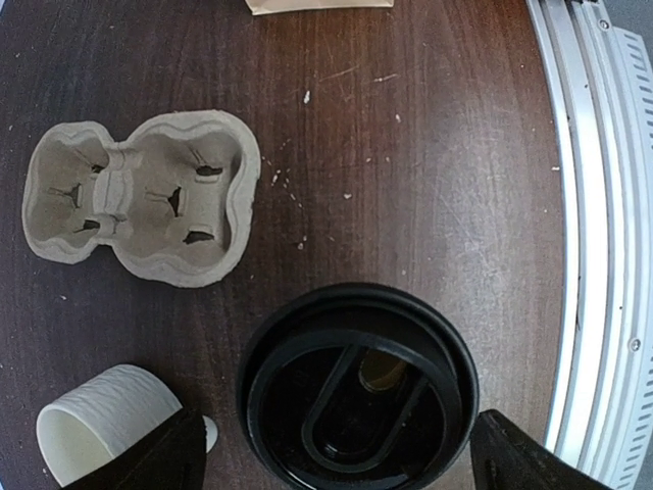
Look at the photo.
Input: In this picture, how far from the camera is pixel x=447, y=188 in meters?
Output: About 0.21 metres.
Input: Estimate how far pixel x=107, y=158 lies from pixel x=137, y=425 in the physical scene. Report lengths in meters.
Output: 0.20 metres
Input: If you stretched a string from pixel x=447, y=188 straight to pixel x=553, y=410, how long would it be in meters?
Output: The distance is about 0.19 metres.
